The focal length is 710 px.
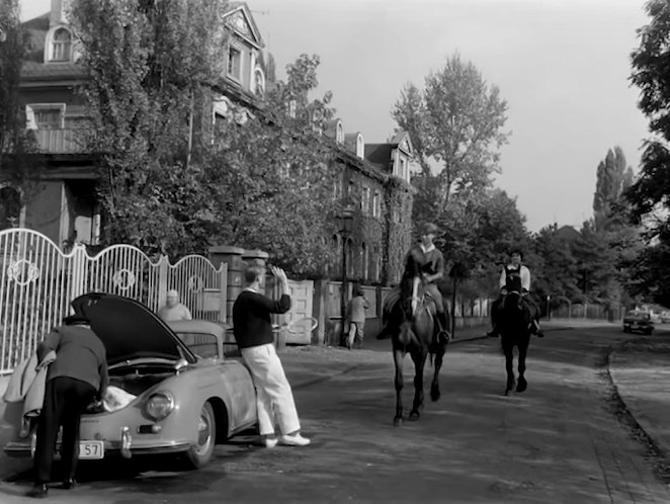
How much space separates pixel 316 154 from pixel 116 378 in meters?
14.3

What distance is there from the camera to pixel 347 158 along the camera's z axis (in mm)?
39969

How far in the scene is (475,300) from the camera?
53.5 meters

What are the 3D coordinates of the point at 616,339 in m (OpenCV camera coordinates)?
(13.73, 4.26, 34.75)

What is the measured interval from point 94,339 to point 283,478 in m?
2.10

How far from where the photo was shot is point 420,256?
33.0ft

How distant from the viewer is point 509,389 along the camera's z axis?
482 inches

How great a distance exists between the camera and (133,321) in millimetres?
7297

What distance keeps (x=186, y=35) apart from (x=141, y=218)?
538 centimetres

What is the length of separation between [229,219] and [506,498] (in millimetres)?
15058

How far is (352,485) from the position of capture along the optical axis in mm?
6242

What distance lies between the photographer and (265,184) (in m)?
20.0

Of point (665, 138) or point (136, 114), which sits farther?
point (665, 138)

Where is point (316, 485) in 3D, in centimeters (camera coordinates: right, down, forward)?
(-16, 204, 624)

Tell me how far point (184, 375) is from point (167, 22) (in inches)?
621

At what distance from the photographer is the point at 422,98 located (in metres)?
52.7

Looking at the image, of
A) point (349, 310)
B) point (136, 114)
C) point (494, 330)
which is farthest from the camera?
point (349, 310)

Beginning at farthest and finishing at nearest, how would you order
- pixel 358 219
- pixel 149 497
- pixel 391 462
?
pixel 358 219, pixel 391 462, pixel 149 497

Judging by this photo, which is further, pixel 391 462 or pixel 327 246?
pixel 327 246

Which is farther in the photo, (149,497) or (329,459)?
(329,459)

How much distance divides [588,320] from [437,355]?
6982 centimetres

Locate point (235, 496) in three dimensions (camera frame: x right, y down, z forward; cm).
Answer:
(-82, 202, 589)

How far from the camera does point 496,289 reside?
51219 millimetres
